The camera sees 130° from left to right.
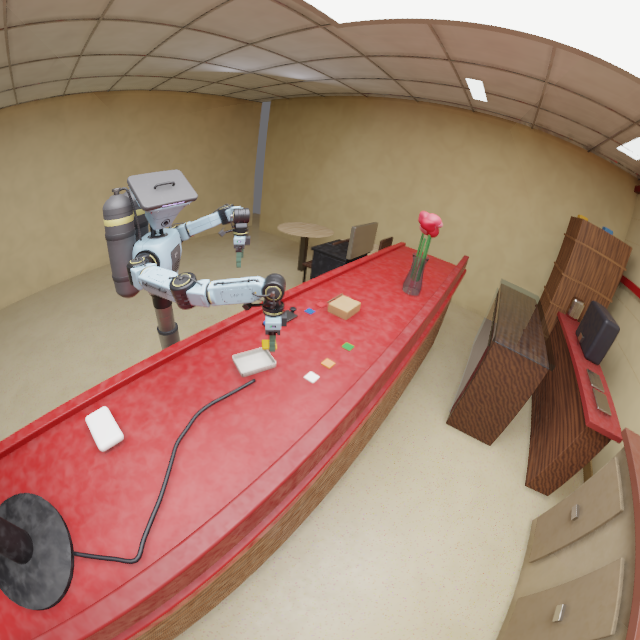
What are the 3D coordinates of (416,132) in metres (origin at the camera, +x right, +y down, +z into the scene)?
(1.546, -3.003, 3.634)

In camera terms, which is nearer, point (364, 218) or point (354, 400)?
point (354, 400)

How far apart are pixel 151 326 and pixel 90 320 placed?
0.973m

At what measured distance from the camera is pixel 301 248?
4431 mm

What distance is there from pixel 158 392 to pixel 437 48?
10.482 ft

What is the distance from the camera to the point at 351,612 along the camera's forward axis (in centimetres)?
95.6

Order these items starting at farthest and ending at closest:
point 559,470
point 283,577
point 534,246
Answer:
point 534,246 → point 559,470 → point 283,577

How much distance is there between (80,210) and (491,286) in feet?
22.755

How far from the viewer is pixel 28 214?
8.085 feet

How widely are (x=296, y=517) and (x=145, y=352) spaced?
2.247 meters

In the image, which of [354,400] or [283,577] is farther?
[283,577]

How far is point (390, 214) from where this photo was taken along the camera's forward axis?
4.519m

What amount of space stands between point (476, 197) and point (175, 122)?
544.0 centimetres

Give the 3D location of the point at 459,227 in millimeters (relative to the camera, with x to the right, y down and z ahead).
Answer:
(2199, -1458, 3903)

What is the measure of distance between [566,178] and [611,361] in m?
2.561

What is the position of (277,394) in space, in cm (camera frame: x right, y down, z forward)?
(-16.4, 28.8, 105.4)

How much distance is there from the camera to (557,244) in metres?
3.012

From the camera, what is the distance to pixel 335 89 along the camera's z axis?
3.628m

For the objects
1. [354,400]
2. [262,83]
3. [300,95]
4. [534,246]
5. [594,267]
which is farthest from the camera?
[300,95]

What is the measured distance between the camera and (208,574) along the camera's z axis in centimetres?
46.7

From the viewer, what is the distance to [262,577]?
1104mm

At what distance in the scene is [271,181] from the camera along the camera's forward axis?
5.730 metres

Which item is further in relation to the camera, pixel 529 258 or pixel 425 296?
pixel 529 258
